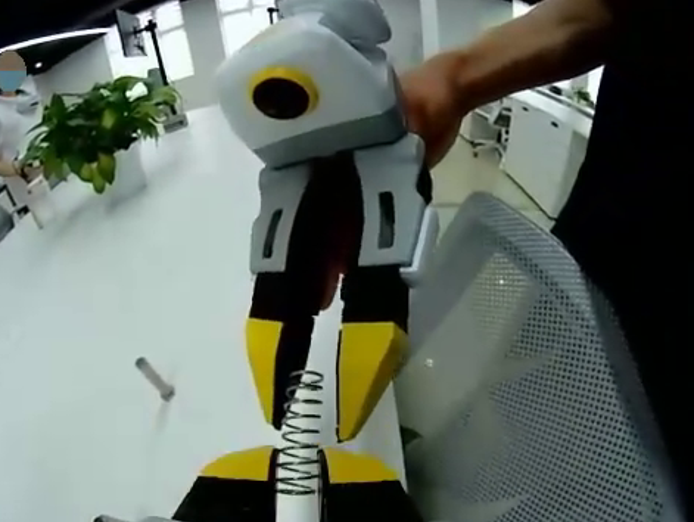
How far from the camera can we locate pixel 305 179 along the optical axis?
15.0cm

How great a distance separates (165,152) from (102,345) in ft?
2.655

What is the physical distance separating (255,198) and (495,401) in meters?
0.482

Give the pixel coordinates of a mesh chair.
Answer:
[532, 426]

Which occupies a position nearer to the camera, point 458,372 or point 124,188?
point 458,372

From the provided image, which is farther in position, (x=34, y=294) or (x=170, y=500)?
(x=34, y=294)

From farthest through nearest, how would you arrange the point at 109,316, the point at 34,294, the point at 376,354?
the point at 34,294 > the point at 109,316 > the point at 376,354

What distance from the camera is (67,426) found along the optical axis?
0.640 feet

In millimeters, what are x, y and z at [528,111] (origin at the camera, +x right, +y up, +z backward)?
(1417, 1186, -1914)

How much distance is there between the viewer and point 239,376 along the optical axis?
0.873 feet

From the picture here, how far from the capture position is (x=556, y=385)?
0.175 meters

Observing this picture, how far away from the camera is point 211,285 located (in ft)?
1.191

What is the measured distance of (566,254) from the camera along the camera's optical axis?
166 millimetres

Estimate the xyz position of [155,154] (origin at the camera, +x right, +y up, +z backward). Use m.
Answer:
(-0.630, 0.392, -0.880)

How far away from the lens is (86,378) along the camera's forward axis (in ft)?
0.809

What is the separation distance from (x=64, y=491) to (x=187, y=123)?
137.2 cm

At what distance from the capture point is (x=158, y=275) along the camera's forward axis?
38.4 centimetres

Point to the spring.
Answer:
(299, 432)

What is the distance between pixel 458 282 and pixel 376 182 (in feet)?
0.500
